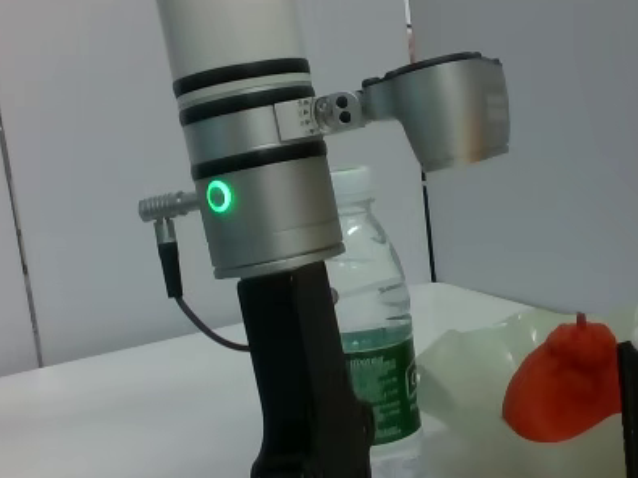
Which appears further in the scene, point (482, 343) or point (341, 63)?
point (341, 63)

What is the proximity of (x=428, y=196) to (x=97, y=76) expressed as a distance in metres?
0.36

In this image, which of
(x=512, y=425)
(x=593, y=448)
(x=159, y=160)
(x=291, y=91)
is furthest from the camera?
(x=159, y=160)

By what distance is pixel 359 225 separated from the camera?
529 mm

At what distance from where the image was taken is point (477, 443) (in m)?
0.52

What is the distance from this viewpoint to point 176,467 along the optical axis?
617 millimetres

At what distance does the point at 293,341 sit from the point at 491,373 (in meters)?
0.27

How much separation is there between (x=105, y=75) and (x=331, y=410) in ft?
1.95

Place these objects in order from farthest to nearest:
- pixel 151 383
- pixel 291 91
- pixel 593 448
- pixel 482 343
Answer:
1. pixel 151 383
2. pixel 482 343
3. pixel 593 448
4. pixel 291 91

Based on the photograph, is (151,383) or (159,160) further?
(159,160)

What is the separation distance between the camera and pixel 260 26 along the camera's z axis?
370 mm

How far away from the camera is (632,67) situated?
28.84 inches

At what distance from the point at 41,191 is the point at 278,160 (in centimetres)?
57.6

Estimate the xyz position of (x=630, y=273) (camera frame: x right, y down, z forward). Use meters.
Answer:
(0.249, 0.028, 0.775)

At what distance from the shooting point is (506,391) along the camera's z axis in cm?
60.3

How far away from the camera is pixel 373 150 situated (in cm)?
100.7

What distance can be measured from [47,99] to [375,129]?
0.32 metres

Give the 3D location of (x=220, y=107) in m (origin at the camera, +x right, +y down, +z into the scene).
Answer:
(-0.037, -0.050, 0.369)

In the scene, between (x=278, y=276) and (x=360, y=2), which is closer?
(x=278, y=276)

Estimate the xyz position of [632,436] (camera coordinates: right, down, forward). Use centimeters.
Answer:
(12.6, 8.0, 39.0)

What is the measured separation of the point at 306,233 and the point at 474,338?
0.28 m

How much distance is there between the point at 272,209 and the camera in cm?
37.3

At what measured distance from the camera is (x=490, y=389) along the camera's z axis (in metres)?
0.60
